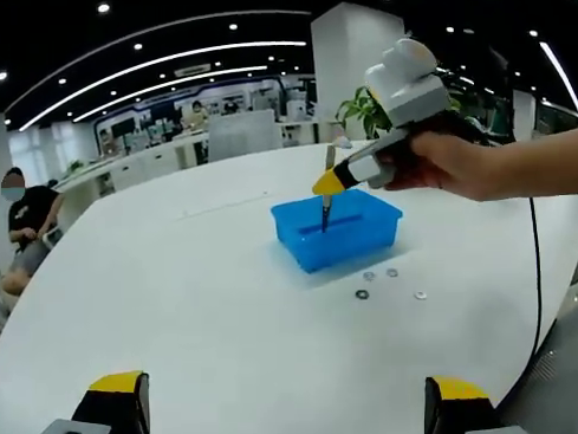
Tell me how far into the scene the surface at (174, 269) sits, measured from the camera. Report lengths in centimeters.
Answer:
Its depth is about 35.9 centimeters.
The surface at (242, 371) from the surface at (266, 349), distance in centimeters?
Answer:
Close to 3.4 centimeters.
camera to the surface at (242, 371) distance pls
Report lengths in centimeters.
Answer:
Roughly 19.8 centimeters from the viewpoint.
